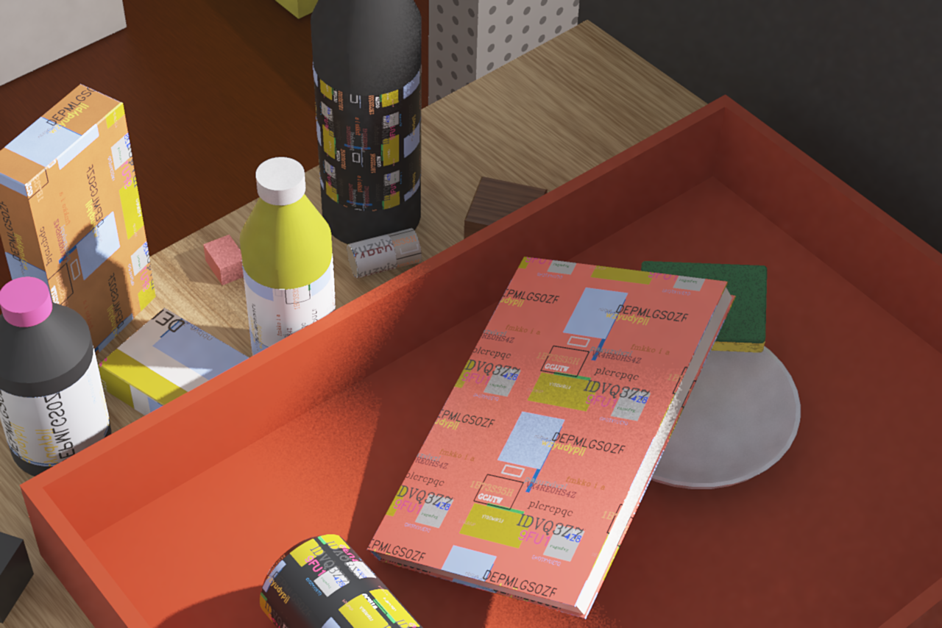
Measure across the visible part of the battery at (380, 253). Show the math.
Real size ≈ 5.3 cm
Edge pixels: (350, 262), (419, 244)
Size in pixels = √((419 - 350)² + (262 - 244)²) = 71 px
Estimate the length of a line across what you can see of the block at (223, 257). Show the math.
Real size ≈ 3.4 cm
Edge pixels: (216, 239), (232, 281)
Size in pixels = √((232 - 216)² + (281 - 239)²) = 45 px
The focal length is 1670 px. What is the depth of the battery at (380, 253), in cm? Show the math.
Distance from the camera = focal length × real size / size in pixels = 1670 × 5.3 / 71 = 124.7 cm
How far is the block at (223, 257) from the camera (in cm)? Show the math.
Distance from the camera = focal length × real size / size in pixels = 1670 × 3.4 / 45 = 126.2 cm
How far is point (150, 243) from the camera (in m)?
2.367
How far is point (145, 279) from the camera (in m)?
1.198
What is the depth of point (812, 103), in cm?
128.3
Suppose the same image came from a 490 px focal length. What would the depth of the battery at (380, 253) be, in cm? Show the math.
Distance from the camera = focal length × real size / size in pixels = 490 × 5.3 / 71 = 36.6 cm
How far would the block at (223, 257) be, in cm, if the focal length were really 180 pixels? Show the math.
Distance from the camera = focal length × real size / size in pixels = 180 × 3.4 / 45 = 13.6 cm
